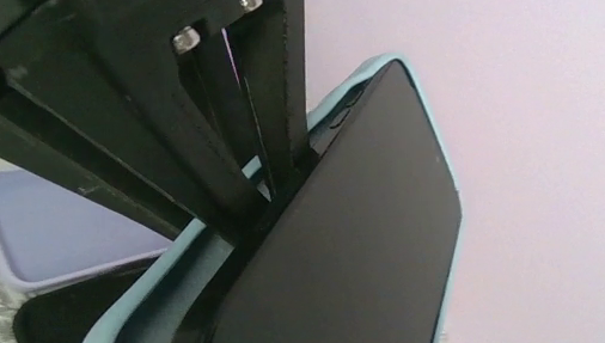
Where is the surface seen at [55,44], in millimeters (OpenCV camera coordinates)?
(-34, -18, 75)

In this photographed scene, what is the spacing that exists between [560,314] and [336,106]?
40.2 centimetres

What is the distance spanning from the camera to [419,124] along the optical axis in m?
0.187

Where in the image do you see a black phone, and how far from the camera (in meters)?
(349, 280), 0.118 meters

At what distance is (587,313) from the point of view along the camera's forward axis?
1.419 ft

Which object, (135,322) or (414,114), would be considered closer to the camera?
(135,322)

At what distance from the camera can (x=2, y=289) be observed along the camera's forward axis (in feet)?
0.951

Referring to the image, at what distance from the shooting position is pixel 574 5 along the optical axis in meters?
0.393

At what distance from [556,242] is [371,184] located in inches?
14.42

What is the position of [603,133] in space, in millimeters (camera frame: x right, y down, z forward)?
(241, -31, 398)

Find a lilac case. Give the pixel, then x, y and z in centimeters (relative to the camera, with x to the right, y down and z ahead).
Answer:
(50,226), at (-15.3, 3.4, 32.0)

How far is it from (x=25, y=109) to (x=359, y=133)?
79 mm

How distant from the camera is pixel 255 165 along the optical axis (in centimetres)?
12.8

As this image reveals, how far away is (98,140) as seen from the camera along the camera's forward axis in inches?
3.53

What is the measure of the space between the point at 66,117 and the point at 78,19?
0.020 meters

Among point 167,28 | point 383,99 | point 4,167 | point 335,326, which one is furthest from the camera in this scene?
point 4,167

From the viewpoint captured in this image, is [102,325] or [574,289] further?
[574,289]

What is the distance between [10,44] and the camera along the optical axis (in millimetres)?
77

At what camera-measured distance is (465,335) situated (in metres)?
0.513
